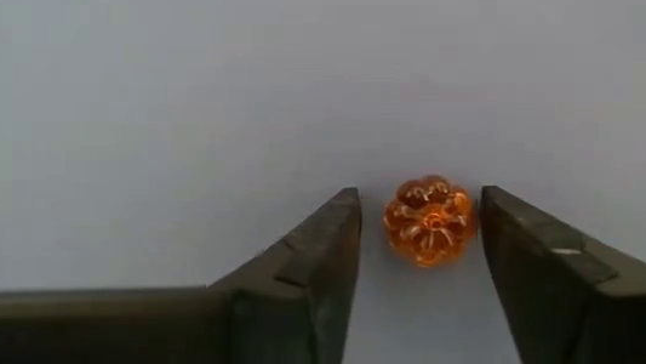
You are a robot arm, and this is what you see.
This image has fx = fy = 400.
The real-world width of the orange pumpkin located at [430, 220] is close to 22 millimeters.
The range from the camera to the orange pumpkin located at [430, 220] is 101 millimeters.
